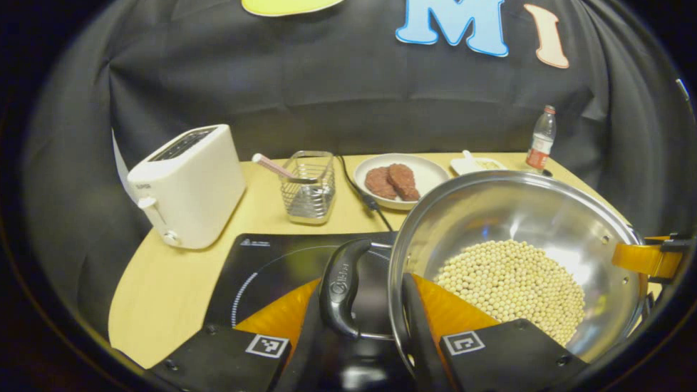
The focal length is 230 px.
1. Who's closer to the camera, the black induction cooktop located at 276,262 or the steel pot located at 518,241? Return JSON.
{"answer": "steel pot"}
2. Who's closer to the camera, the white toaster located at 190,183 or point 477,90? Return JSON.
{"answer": "white toaster located at 190,183"}
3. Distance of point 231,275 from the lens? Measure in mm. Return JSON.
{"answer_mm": 254}
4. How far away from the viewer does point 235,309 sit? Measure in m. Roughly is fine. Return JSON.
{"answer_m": 0.21}
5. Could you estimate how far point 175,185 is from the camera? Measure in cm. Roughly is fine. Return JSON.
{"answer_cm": 27}
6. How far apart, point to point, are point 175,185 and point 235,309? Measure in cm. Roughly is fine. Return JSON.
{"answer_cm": 22}
